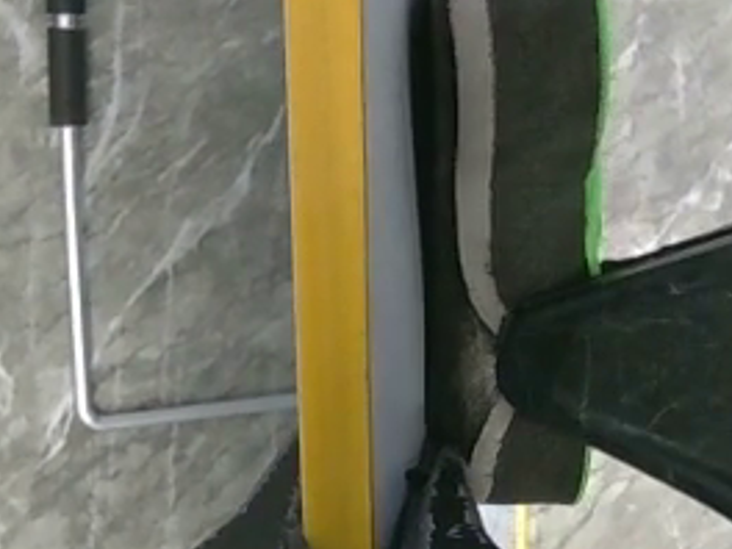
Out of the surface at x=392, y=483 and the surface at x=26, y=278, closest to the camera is the surface at x=392, y=483.
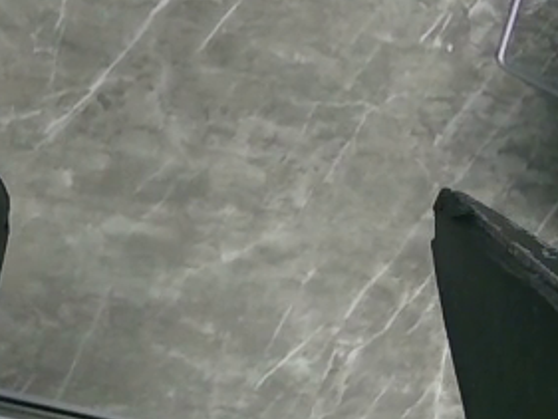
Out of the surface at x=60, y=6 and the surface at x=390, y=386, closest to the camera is the surface at x=60, y=6.
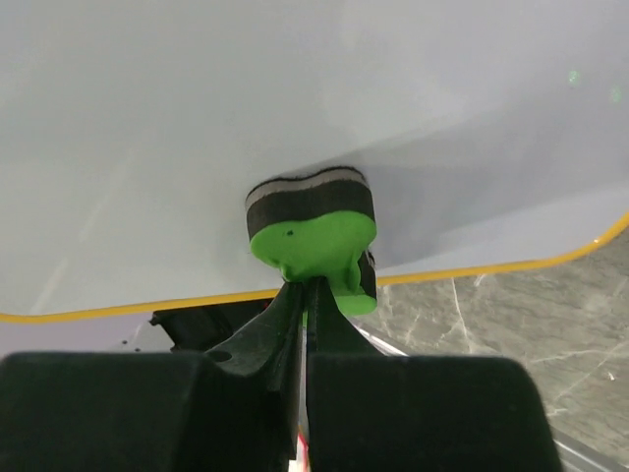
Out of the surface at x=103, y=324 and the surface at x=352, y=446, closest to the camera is the surface at x=352, y=446.
